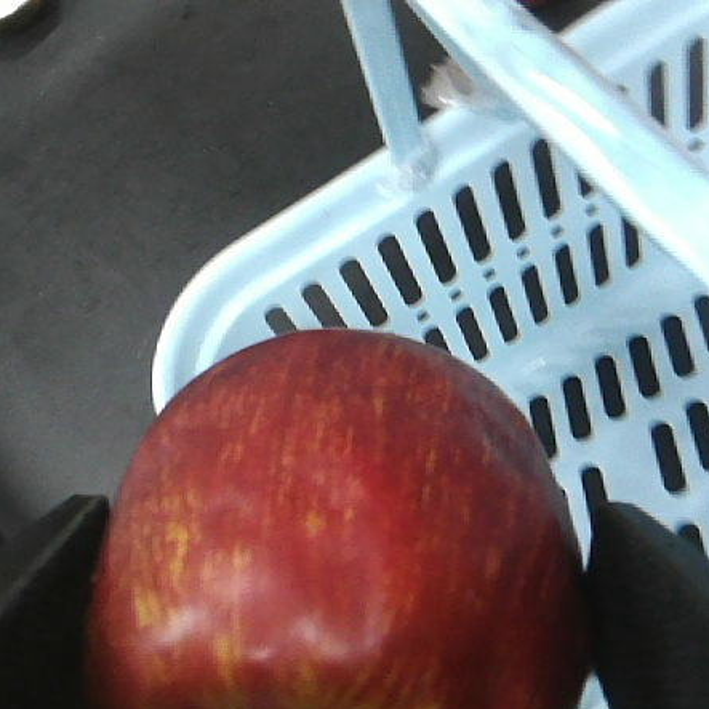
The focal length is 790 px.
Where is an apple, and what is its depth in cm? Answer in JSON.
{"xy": [336, 580], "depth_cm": 8.6}
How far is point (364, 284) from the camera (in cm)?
28.0
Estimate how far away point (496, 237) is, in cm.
29.3
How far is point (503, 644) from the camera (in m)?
0.090
